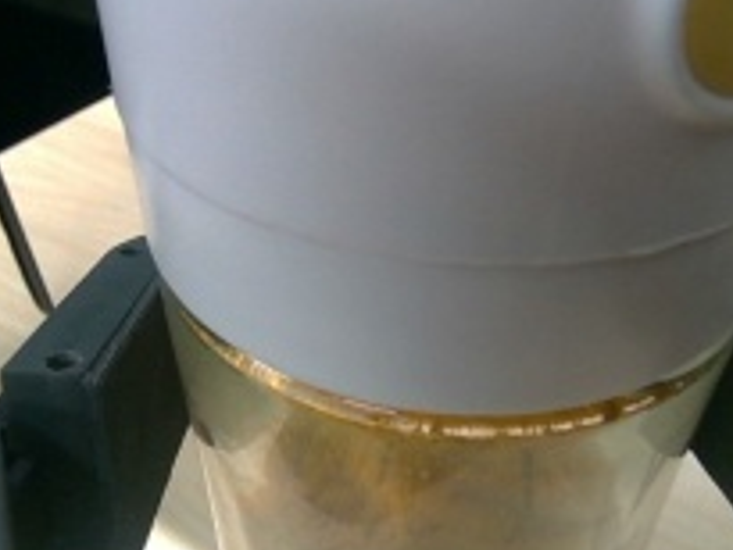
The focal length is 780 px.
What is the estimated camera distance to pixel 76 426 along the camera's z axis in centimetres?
7.0

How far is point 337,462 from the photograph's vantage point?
70 mm

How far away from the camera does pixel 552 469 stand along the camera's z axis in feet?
0.228

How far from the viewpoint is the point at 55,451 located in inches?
2.80

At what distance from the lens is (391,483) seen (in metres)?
0.070

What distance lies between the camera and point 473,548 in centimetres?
7.5
